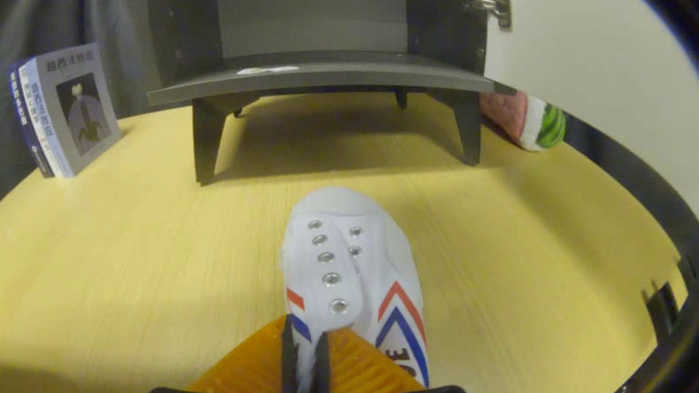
1. From the camera, how far is the yellow wooden table at pixel (92, 271)?
174 mm, roughly.
2. Is the spot at (348, 130) at a shallower depth than the white shoe at pixel (352, 271)?
no
3. Determine the distance from the yellow wooden table at pixel (92, 271) to the grey shoe cabinet at pixel (313, 72).
The distance is about 282 mm.
